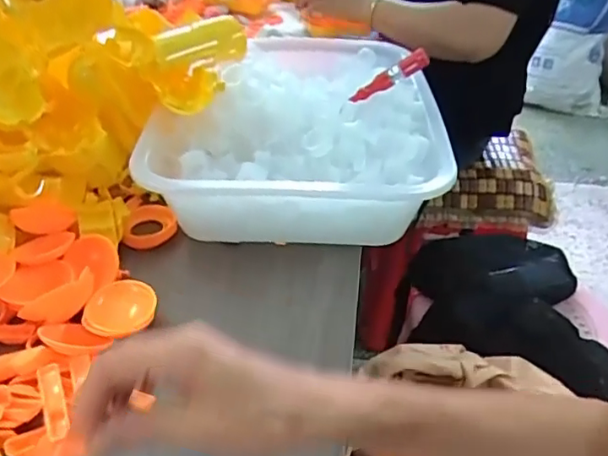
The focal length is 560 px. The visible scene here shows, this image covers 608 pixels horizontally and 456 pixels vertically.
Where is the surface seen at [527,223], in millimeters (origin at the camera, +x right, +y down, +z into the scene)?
(425, -9, 1064)

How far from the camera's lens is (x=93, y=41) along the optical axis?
55.5cm

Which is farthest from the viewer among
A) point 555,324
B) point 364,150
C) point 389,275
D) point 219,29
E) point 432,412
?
point 389,275

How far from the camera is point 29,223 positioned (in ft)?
1.656

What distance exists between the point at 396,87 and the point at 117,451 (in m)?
0.440

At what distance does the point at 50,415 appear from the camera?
0.381 meters

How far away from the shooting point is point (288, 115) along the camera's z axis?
574 millimetres

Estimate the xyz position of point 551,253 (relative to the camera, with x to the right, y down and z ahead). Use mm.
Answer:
(398, 42, 902)

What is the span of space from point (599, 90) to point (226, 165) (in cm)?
201.6

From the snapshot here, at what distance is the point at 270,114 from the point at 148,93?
125 millimetres

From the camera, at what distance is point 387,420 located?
295 millimetres

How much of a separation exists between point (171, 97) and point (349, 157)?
0.657 ft

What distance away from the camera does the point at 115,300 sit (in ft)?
1.522

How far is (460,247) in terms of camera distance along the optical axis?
3.187ft

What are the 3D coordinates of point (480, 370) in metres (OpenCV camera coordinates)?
(0.208, 0.168, 0.660)

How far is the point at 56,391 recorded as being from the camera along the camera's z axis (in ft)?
1.292

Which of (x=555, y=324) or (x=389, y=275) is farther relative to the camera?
(x=389, y=275)

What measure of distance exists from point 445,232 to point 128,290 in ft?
2.494

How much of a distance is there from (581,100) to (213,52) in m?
1.942

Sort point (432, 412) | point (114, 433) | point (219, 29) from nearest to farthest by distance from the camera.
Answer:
point (114, 433) < point (432, 412) < point (219, 29)

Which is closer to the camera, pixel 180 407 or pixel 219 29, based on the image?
pixel 180 407

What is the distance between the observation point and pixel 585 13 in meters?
1.926

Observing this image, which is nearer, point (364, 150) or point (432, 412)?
point (432, 412)
